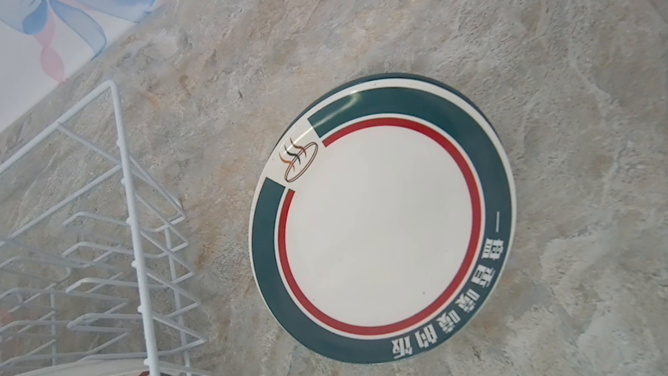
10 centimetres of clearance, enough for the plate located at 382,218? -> No.
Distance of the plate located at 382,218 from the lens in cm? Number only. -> 27.5
